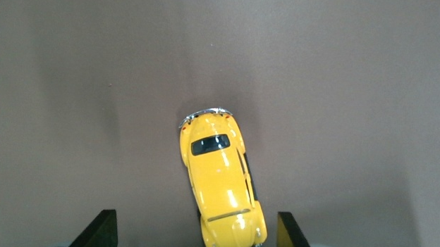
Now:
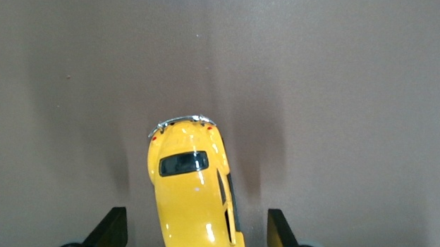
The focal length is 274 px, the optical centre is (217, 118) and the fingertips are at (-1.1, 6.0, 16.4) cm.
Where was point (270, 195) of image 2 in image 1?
[279, 169]
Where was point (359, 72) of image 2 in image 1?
[343, 64]
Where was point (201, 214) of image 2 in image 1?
[226, 182]
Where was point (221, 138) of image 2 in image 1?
[237, 125]
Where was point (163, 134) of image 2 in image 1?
[190, 124]
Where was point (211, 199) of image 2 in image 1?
[233, 170]
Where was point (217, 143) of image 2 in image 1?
[234, 129]
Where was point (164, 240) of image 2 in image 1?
[198, 205]
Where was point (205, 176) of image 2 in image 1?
[227, 153]
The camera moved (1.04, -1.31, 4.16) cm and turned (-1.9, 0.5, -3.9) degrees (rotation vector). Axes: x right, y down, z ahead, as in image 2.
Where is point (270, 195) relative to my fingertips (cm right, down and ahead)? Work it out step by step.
In image 1: (279, 169)
Lens distortion: small
With the camera's turn undone = (279, 169) rotated by (1.9, -0.5, 3.9) degrees = (273, 164)
Shift in y = 164 − 195 = -31 px
Pixels from centre = 164 − 118 = 46 px
Depth = (focal length × move down − pixels from centre × move ahead) ÷ shift = (274 × (-1.31) − 46 × 4.16) ÷ (-31) = (-358.94 − 191.36) ÷ (-31) = -550.3 ÷ (-31) = 17.8 cm
Right of the camera = (x − centre x) × depth ÷ focal length = (270 − 217) × 17.8 ÷ 274 = 3.4 cm
Down from the camera = (y − centre y) × depth ÷ focal length = (195 − 118) × 17.8 ÷ 274 = 5.0 cm
Offset = (right, down, depth) − fingertips = (3.4, 5.0, 17.8) − (-1.1, 6.0, 16.4) = (4.5, -1.0, 1.4) cm
Would the fingertips close on that exact spot? maybe
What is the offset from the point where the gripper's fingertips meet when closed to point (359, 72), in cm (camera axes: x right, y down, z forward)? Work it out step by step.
In image 1: (343, 64)
Lens distortion: small
With the camera's turn undone = (343, 64) rotated by (1.9, -0.5, 3.9) degrees = (345, 63)
Shift in x = 345 − 359 = -14 px
Pixels from centre = 345 − 217 = 128 px
Depth = (focal length × move right − pixels from centre × move ahead) ÷ shift = (274 × 1.04 − 128 × 4.16) ÷ (-14) = (284.96 − 532.48) ÷ (-14) = -247.52 ÷ (-14) = 17.7 cm
Right of the camera = (x − centre x) × depth ÷ focal length = (359 − 217) × 17.7 ÷ 274 = 9.2 cm
Down from the camera = (y − centre y) × depth ÷ focal length = (72 − 118) × 17.7 ÷ 274 = -3.0 cm
Offset = (right, down, depth) − fingertips = (9.2, -3.0, 17.7) − (-1.1, 6.0, 16.4) = (10.3, -9.0, 1.3) cm
Would the fingertips close on that exact spot? no
